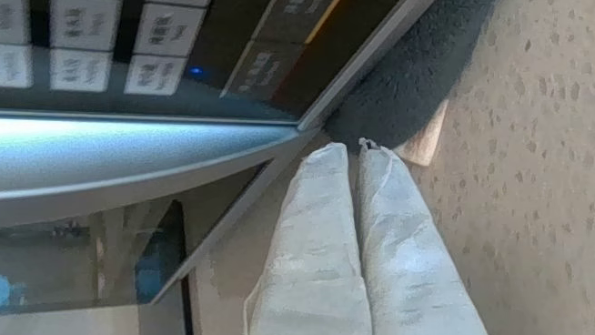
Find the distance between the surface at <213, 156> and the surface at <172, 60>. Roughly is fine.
4 centimeters
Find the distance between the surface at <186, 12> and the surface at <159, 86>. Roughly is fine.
3 centimeters
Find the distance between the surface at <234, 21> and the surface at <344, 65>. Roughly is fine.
4 centimeters
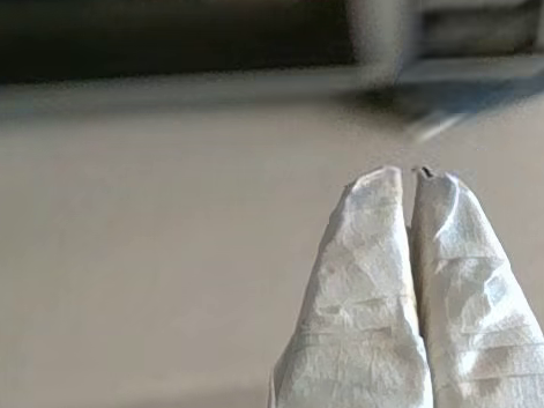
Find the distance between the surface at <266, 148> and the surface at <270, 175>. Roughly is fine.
2 centimeters
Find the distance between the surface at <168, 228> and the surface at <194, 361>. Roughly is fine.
8 centimeters
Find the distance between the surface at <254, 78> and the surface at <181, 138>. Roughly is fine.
7 centimeters
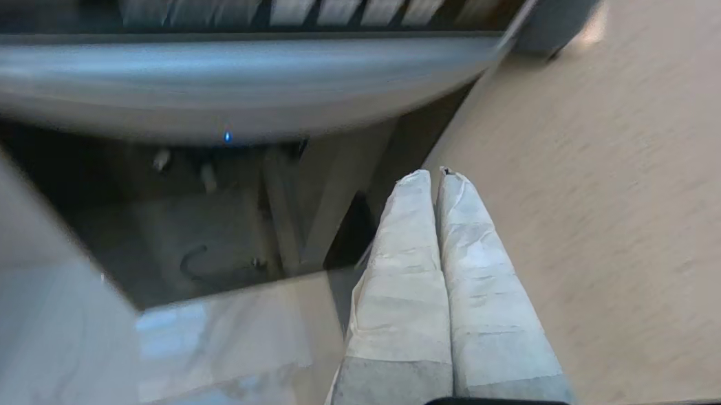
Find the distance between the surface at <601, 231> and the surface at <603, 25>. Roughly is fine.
10 centimeters
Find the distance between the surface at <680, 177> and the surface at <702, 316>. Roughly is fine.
6 centimeters
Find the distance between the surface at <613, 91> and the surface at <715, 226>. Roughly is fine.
8 centimeters
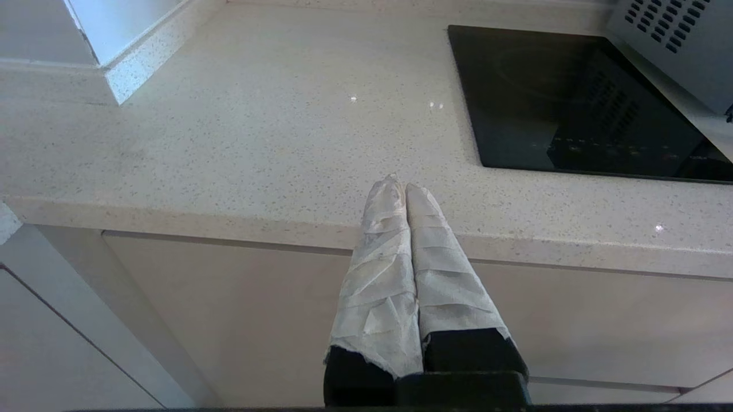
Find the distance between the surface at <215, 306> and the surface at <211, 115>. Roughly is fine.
27 centimeters
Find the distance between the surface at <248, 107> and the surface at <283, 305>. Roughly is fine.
27 centimeters
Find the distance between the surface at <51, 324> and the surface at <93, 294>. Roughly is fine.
6 centimeters
